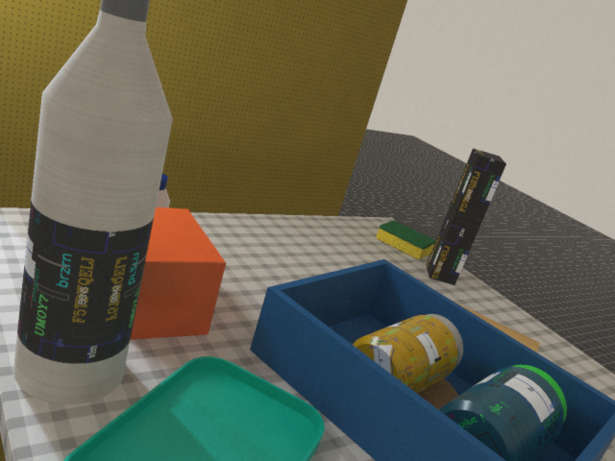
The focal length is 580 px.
Along the viewing direction, how far away is the box at pixel [178, 279] (inches)? A rough figure will do. Say it as you would aloud. Twenty-two inches
Depth of point [105, 158] from the viewer (inches)? A rough figure will do. Say it as you would aloud. Fifteen inches
Does the jar at pixel [415, 350] or point [52, 393] sit farther from the camera? The jar at pixel [415, 350]
How far is the bottle at pixel [91, 210] from me, looking through this camera (inches)? A rough figure will do. Say it as you would aloud. Sixteen inches
Give me the depth of the sponge at pixel [405, 239]. Answer in inches. A rough figure will do. Say it as you would aloud. Thirty-eight inches
Would point [456, 222] be more than 20 inches from the camera in this shot? Yes
